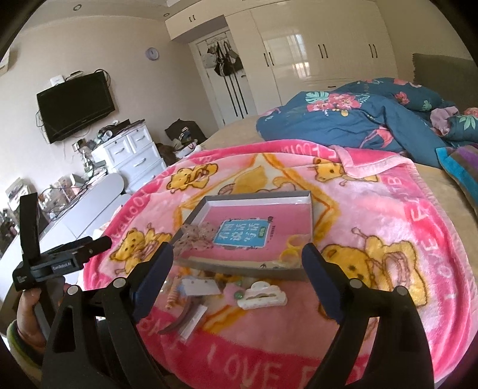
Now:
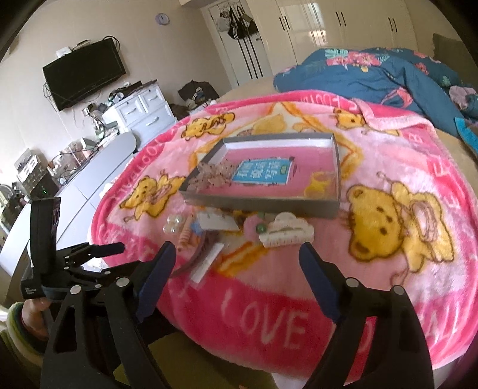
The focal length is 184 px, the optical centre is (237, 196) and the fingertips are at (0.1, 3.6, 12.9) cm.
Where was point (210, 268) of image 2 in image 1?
[196, 327]
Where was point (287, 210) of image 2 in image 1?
[262, 277]
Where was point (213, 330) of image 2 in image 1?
[201, 375]
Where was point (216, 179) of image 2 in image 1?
[198, 242]
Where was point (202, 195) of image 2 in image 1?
[186, 259]
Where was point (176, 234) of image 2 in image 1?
[164, 294]
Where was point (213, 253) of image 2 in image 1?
[198, 314]
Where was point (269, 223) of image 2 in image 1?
[246, 290]
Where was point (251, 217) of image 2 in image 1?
[230, 284]
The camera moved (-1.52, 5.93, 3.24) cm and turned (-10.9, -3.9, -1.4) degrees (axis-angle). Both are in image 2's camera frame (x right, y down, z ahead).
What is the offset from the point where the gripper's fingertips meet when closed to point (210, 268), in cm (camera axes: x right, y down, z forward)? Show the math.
In image 1: (196, 327)
Lens distortion: too large to triangulate
Depth by eye ≈ 24.3 cm
Right of the camera ≈ -3.9 cm
Down from the camera ≈ 10.0 cm
From the fingertips = (right, down, depth) - fingertips = (-3.9, 10.0, 24.3) - (0.1, 3.6, 12.9) = (-4.0, 6.4, 11.4) cm
Would closing now pinch that exact spot? no
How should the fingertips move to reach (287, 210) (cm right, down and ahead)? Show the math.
In image 1: (262, 277)
Lens distortion: too large to triangulate
Depth by eye ≈ 28.4 cm
Right of the camera ≈ 7.9 cm
Down from the camera ≈ 2.2 cm
From the fingertips = (right, down, depth) - fingertips = (7.9, 2.2, 28.4) - (0.1, 3.6, 12.9) = (7.8, -1.4, 15.5) cm
Would closing now pinch that exact spot? no
